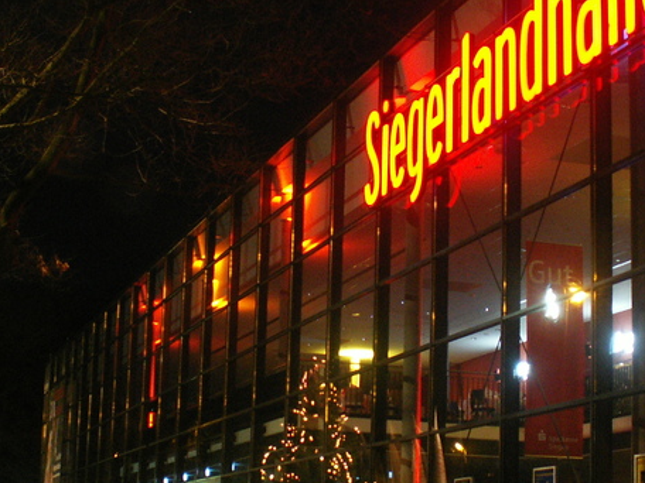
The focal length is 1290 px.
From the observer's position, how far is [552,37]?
1749 centimetres

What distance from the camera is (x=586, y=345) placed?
1772cm

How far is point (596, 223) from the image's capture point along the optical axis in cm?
1681

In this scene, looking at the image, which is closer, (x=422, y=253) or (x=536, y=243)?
(x=536, y=243)

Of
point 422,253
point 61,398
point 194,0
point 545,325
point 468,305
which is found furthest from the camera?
point 61,398

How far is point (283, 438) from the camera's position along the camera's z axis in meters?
27.0

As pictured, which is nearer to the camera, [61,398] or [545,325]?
[545,325]

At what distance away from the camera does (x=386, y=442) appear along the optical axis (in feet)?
72.5

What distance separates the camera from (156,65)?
15631 mm

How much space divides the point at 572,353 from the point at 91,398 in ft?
107

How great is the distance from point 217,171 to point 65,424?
128ft

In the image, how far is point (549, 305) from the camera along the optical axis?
18072mm

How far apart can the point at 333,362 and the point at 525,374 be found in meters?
7.28

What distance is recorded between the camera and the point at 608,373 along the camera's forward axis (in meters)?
16.3

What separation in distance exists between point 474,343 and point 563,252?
7077 mm

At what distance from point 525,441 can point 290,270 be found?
1081 cm

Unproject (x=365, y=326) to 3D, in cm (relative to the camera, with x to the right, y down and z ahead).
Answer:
(87, 172, 2589)

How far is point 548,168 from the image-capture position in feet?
65.7

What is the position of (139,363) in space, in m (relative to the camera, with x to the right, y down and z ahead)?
(-5.77, 3.87, 40.79)

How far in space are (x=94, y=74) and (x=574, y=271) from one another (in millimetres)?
7518

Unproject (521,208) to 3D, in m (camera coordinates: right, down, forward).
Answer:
(2.89, -0.48, 18.84)

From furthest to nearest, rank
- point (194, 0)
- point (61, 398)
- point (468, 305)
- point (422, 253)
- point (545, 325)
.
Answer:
point (61, 398)
point (468, 305)
point (422, 253)
point (545, 325)
point (194, 0)

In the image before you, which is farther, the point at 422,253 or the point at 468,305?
the point at 468,305
